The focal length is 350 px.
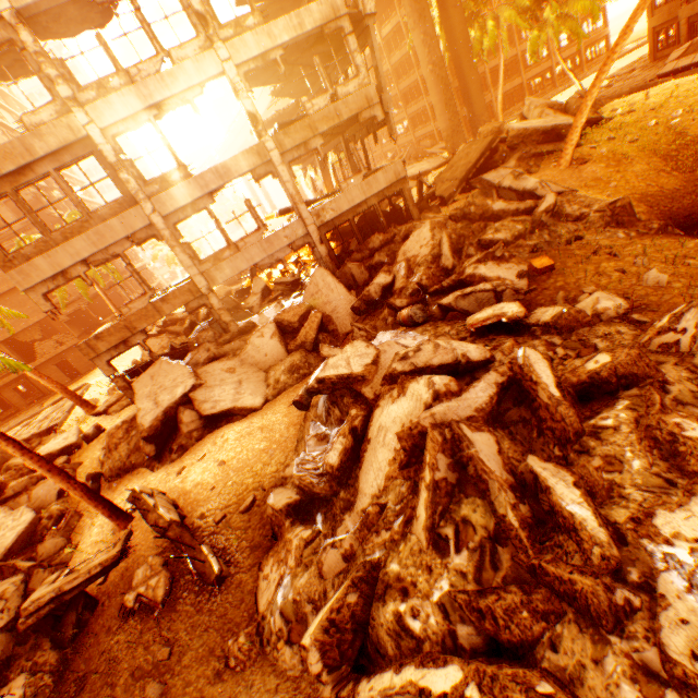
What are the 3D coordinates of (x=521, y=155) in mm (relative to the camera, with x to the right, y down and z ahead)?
(8118, -9092, 16391)

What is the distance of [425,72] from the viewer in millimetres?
27562

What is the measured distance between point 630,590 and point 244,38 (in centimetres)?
1683

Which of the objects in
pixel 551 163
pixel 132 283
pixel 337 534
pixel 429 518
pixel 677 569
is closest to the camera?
pixel 677 569

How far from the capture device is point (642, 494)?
372 centimetres

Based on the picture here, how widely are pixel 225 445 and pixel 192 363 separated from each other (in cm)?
511

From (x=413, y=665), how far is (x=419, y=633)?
0.33 meters

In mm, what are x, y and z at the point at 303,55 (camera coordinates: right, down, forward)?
(-1961, -12732, 15117)

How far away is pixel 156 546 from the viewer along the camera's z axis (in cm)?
825

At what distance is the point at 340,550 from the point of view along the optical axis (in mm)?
5289

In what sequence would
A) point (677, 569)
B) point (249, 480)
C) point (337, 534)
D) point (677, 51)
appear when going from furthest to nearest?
point (677, 51)
point (249, 480)
point (337, 534)
point (677, 569)

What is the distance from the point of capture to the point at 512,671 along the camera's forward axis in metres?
2.87

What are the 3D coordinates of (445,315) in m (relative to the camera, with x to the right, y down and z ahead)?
(2.67, -0.92, 9.66)

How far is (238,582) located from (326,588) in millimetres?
2534

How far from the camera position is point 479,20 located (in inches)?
1062

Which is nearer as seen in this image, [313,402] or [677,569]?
[677,569]

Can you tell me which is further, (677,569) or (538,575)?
(538,575)

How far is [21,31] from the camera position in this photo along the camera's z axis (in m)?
10.1

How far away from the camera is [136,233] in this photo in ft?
41.4

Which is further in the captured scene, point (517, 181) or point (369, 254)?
point (369, 254)

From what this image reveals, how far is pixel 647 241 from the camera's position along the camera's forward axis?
8766 millimetres

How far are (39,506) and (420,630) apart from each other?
15.3 m

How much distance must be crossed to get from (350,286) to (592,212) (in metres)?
8.59
